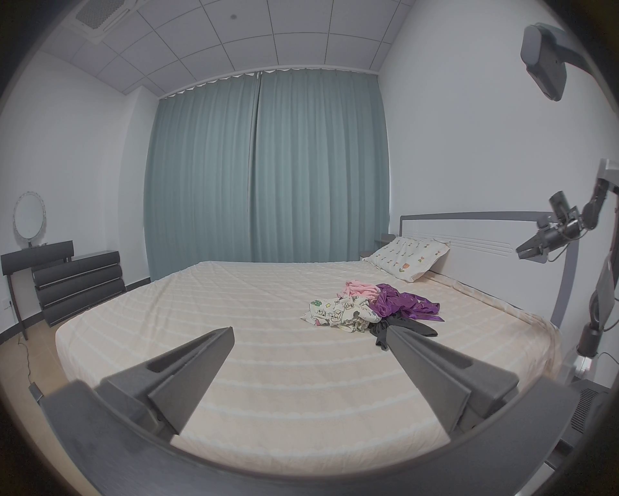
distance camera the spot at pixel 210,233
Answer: I'd say 1.87 m.
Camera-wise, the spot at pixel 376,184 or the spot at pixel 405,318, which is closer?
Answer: The spot at pixel 405,318 is nearer.
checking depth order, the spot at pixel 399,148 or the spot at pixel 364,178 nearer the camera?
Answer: I'd say the spot at pixel 399,148.
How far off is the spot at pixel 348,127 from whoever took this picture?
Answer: Estimated at 1.71 m.
